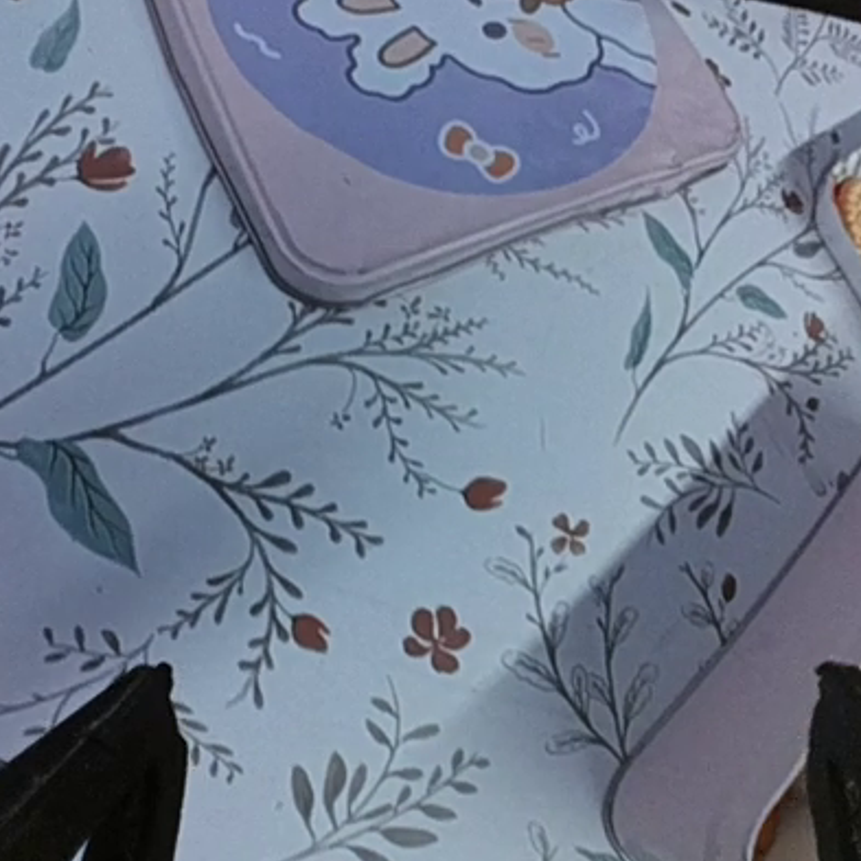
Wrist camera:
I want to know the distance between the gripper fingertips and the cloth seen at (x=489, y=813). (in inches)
3.7
